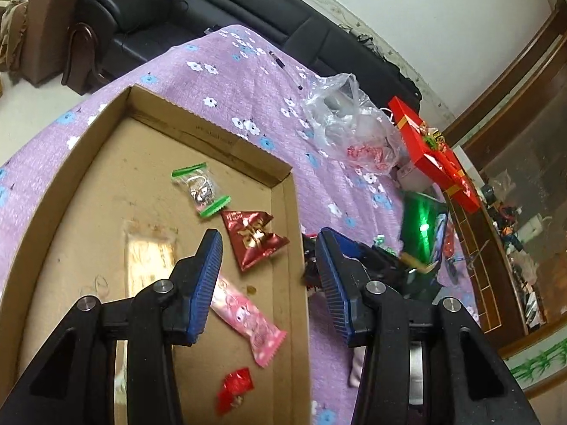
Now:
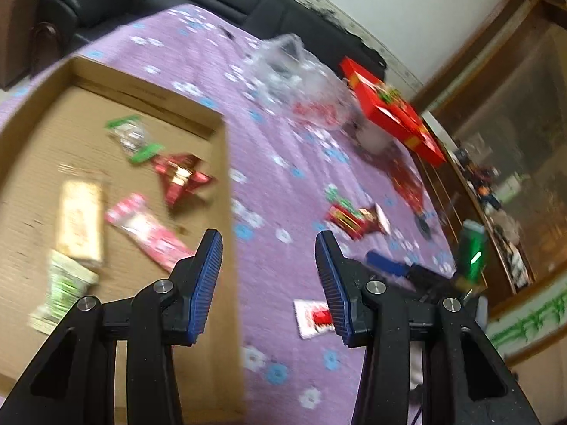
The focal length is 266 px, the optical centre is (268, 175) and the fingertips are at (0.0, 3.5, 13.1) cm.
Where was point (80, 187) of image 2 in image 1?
[149, 248]
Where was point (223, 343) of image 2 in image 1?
[287, 400]
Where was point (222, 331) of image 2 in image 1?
[288, 390]
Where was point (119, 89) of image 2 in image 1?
[182, 128]
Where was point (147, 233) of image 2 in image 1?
[223, 300]
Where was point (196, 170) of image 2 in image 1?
[268, 229]
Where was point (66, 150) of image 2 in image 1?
[128, 199]
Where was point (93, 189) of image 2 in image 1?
[164, 250]
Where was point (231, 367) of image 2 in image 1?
[298, 422]
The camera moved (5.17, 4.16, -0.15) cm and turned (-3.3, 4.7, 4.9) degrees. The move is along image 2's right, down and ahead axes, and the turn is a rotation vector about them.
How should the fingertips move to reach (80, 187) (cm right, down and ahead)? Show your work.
Match in image 1: (149, 248)
Lens distortion: too large to triangulate
Depth by eye ~ 17.1 cm
Right of the camera ~ -14.8 cm
Down from the camera ~ 1.0 cm
From the fingertips = (right, down, depth) - fingertips = (-14.8, 1.0, 17.1) - (0.0, 3.5, 13.1) = (-14.8, -2.5, 4.0) cm
Between the fingers? no
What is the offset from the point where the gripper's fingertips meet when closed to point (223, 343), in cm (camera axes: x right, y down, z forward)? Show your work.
Match in image 1: (287, 400)
Lens distortion: too large to triangulate
Depth by eye ~ 16.5 cm
Right of the camera ~ -3.3 cm
Down from the camera ~ 12.3 cm
From the fingertips = (right, down, depth) - fingertips = (-3.3, 12.3, 16.5) - (0.0, 3.5, 13.1) = (-3.3, 8.8, 3.4) cm
Between the fingers? no
